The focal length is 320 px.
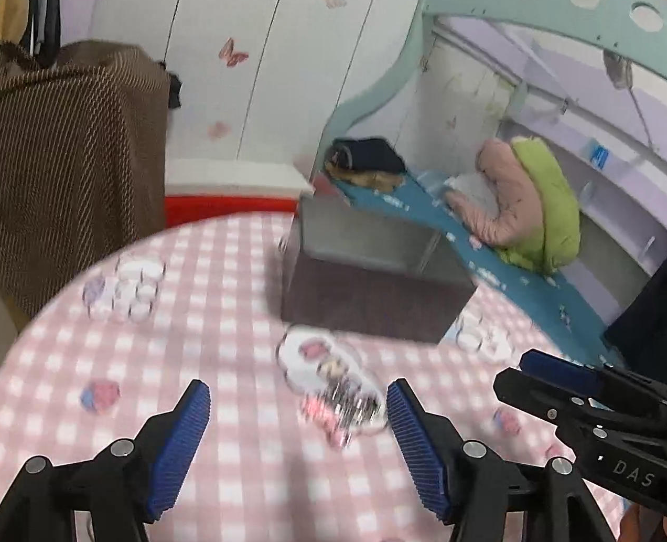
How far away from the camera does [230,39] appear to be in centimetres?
104.7

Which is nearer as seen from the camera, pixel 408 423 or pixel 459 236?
pixel 408 423

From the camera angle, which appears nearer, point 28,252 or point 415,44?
point 28,252

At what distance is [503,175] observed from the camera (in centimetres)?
133.9

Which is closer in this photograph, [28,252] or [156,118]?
[28,252]

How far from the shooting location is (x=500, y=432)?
21.7cm

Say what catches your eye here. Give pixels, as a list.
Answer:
- clear cloud-shaped tray (349, 404)

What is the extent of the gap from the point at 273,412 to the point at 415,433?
122 mm

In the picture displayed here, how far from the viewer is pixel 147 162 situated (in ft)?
2.400

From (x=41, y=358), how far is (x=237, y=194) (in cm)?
111.4

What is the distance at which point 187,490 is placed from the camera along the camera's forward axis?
0.125m

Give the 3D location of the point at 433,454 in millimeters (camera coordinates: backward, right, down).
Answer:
(-70, 26, 45)

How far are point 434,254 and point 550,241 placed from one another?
4.249 feet

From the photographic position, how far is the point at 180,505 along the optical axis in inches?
4.61

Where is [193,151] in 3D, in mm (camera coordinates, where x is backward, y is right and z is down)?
(-1296, -610, -549)

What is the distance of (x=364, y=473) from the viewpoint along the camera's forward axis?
16.5 cm

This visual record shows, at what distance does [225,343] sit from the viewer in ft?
0.695

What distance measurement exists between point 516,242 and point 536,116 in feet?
3.367
